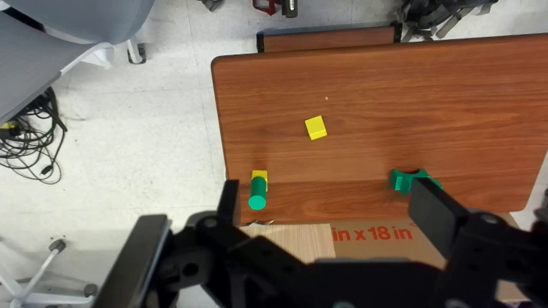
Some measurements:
What depth would a depth sensor at the camera report for the table located at (376, 94)?
53.5cm.

What depth would a depth sensor at the camera report for the spot at pixel (436, 43)?
50.4cm.

What depth would a depth sensor at the camera report for the spot at pixel (480, 20)?
121.2cm.

